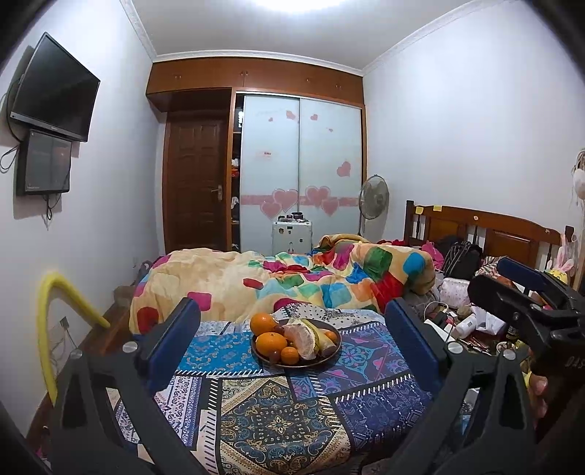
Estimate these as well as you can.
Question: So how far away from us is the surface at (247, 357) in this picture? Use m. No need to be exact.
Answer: approximately 0.4 metres

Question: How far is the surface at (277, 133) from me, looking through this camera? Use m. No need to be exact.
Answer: approximately 2.2 metres

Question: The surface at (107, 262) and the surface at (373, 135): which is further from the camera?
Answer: the surface at (373, 135)

